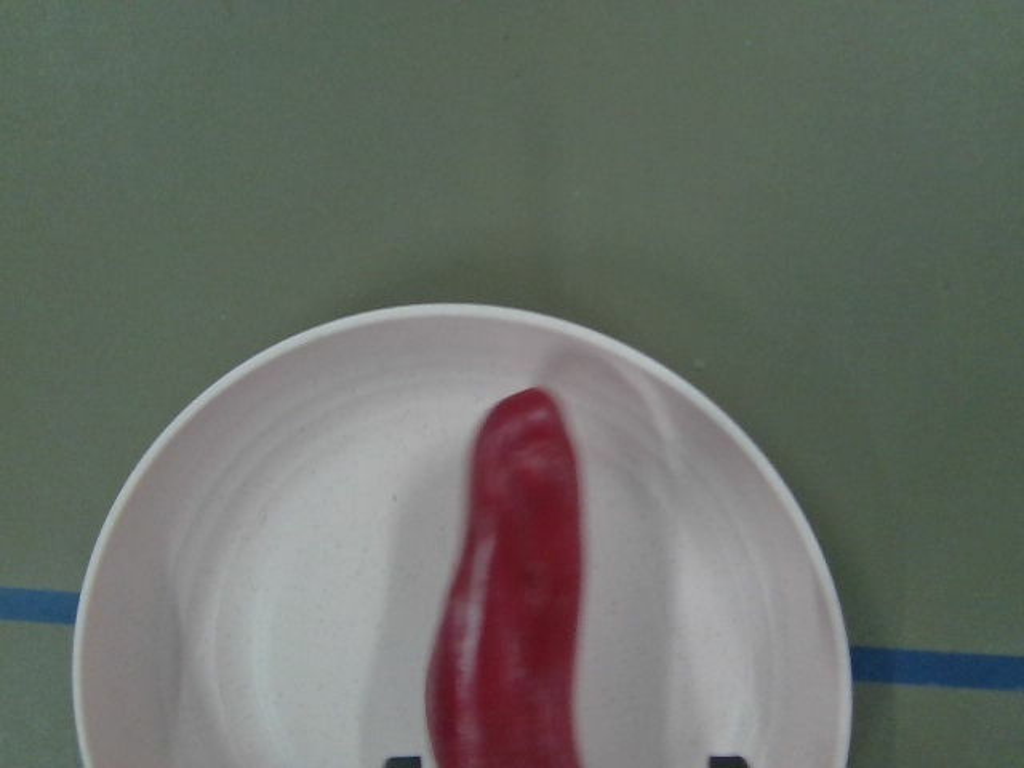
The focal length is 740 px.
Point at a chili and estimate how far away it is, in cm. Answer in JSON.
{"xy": [512, 594], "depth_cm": 19.6}
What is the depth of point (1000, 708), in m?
0.206
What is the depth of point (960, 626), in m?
0.205
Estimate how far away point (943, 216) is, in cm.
19.8
